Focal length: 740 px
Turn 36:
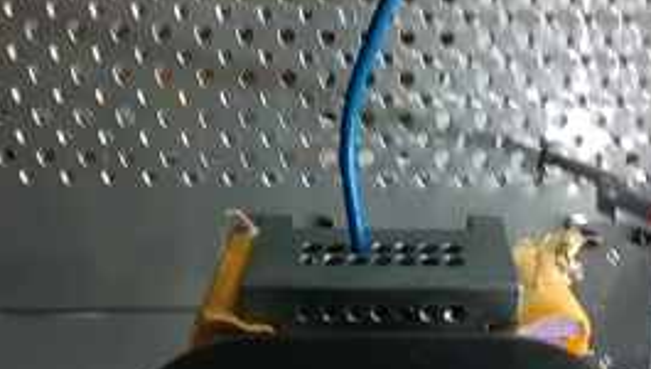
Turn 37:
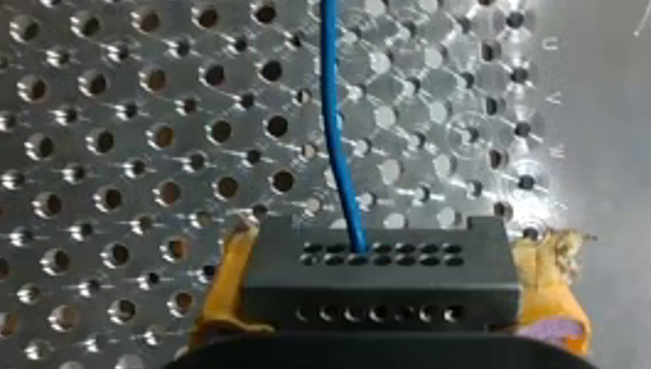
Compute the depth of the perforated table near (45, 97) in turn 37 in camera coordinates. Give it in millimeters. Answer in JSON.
{"result_mm": 283}

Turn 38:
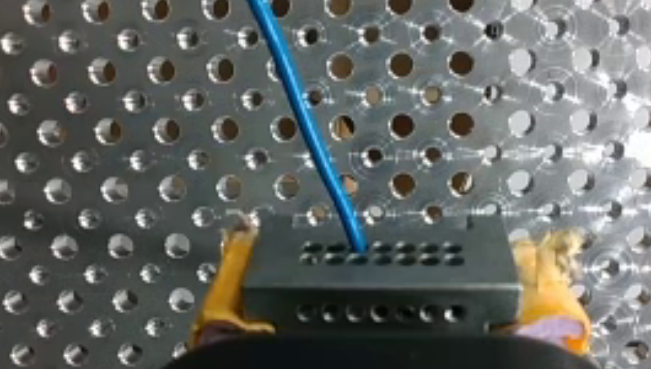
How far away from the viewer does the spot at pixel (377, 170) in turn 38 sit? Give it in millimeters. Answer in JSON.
{"result_mm": 256}

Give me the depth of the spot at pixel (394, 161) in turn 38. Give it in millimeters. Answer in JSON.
{"result_mm": 254}

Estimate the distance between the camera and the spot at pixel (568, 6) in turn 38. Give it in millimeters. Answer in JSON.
{"result_mm": 251}

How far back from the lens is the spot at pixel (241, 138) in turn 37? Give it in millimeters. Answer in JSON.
{"result_mm": 285}

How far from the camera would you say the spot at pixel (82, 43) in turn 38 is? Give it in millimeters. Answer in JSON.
{"result_mm": 262}

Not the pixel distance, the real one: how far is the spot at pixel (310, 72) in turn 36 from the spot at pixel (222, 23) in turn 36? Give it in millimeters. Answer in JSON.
{"result_mm": 49}

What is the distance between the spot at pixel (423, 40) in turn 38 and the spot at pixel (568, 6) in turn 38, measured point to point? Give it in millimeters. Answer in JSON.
{"result_mm": 51}

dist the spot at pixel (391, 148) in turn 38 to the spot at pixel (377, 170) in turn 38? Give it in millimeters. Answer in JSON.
{"result_mm": 9}

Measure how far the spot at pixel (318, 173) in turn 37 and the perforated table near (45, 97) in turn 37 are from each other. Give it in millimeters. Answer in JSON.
{"result_mm": 103}

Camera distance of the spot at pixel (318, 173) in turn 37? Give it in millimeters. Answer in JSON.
{"result_mm": 287}

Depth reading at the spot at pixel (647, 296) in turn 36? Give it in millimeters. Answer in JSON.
{"result_mm": 403}

